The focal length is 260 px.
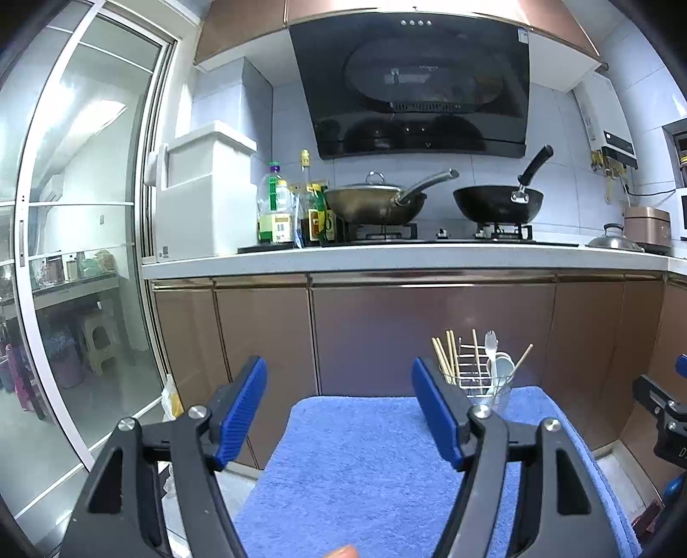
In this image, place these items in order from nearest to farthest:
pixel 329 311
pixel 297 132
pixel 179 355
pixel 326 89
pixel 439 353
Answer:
pixel 439 353 → pixel 329 311 → pixel 179 355 → pixel 326 89 → pixel 297 132

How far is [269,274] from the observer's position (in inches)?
22.49

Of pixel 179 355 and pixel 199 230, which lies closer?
pixel 199 230

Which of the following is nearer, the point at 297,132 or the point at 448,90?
the point at 448,90

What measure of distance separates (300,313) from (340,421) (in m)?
0.248

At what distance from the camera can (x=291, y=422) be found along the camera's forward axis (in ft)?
1.624

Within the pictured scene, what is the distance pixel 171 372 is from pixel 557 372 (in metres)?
1.149

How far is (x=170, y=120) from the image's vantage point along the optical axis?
2.440 feet

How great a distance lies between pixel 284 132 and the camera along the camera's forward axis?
1051 mm

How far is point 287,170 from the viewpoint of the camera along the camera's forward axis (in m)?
1.086

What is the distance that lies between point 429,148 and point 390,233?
445 mm

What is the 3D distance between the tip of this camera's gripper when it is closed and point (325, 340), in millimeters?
453

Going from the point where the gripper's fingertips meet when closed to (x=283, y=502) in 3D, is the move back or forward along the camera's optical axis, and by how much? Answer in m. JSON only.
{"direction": "forward", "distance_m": 0.158}

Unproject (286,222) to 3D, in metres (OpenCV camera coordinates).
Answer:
(-0.159, -0.199, 0.761)

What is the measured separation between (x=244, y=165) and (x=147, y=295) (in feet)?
2.020

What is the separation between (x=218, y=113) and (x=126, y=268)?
0.694 meters

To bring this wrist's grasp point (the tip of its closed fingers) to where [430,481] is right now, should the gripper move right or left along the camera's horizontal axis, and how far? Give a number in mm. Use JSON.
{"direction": "right", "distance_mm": 141}

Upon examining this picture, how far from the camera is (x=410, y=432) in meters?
0.439

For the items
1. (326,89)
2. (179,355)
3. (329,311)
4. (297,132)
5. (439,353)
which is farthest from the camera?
(297,132)

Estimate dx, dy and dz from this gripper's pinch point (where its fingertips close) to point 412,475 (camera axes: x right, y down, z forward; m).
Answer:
(0.116, 0.262, 0.201)

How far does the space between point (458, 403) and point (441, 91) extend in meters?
0.893

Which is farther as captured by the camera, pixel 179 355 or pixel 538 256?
pixel 179 355

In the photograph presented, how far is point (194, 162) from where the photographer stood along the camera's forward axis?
0.578 meters

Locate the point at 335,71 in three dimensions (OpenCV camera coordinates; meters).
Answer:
(-0.013, -0.761, 0.688)

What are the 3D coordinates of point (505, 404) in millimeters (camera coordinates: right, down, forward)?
(305, 214, 382)

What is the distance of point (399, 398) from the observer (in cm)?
55.3

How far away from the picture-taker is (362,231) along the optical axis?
34.65 inches
